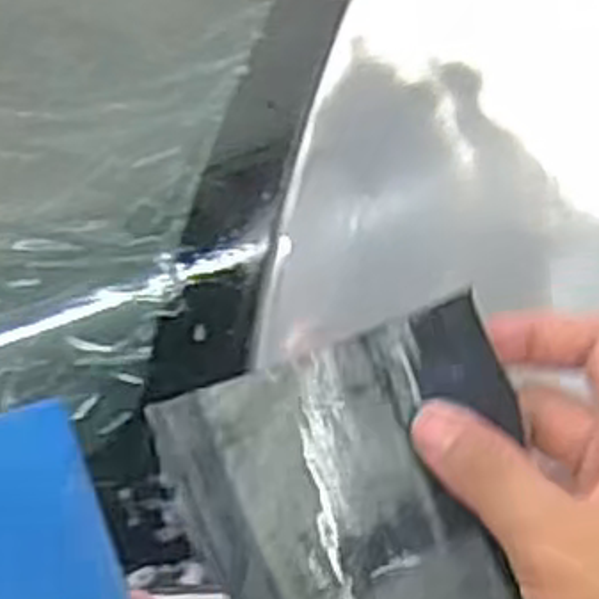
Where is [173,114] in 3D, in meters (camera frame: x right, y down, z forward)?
(-0.069, -0.103, 0.683)

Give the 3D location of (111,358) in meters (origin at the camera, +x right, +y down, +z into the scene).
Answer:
(-0.086, 0.027, 0.569)

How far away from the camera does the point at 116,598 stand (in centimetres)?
32.1

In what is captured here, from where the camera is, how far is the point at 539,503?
311 millimetres

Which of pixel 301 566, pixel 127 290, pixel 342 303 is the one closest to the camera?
pixel 301 566

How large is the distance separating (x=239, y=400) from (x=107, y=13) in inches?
19.57

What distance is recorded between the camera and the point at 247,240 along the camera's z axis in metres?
0.59

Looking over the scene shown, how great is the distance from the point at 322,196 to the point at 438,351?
9.42 inches

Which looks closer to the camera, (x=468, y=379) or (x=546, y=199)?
(x=468, y=379)

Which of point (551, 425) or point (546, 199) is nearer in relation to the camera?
point (551, 425)

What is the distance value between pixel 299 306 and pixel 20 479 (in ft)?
0.84

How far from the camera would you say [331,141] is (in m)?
0.61

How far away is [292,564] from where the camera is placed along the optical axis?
35.3 centimetres

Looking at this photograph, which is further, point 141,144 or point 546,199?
point 141,144

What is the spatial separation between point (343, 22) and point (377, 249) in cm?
18.8

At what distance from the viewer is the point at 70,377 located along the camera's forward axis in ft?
1.87

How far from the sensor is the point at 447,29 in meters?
0.65

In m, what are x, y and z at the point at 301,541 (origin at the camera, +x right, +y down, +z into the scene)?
(0.001, 0.071, 0.356)

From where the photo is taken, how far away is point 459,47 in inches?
24.89

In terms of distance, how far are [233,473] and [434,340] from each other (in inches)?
2.81

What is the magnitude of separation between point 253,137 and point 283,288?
11.8 centimetres

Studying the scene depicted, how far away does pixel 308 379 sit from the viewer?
1.185ft

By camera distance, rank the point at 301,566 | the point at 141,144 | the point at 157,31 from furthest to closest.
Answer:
1. the point at 157,31
2. the point at 141,144
3. the point at 301,566
